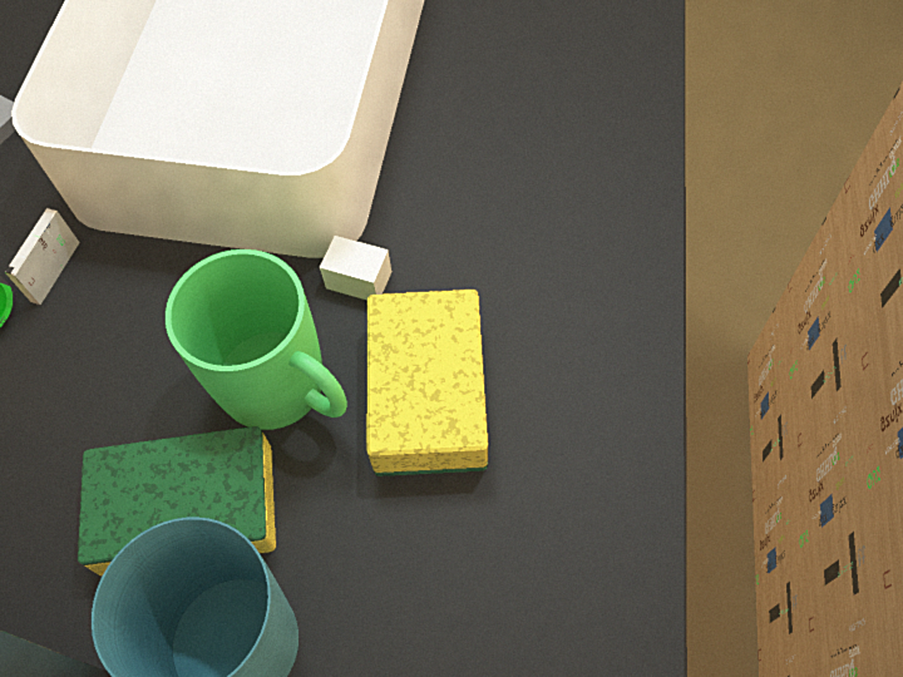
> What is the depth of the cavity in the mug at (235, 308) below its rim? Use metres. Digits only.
0.09
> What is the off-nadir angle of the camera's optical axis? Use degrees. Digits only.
27
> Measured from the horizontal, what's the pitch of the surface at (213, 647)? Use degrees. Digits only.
0
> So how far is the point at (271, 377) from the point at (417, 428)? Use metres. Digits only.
0.09
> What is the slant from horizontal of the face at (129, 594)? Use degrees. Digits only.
87
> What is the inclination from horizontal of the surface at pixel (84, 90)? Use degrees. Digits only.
90
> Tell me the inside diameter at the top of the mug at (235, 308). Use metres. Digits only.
0.07
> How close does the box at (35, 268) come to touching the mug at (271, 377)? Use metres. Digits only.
0.14
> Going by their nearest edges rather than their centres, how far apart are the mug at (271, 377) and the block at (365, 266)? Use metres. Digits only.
0.04
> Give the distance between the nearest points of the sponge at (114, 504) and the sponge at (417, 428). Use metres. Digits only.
0.06
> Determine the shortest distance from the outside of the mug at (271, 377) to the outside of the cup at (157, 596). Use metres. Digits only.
0.08
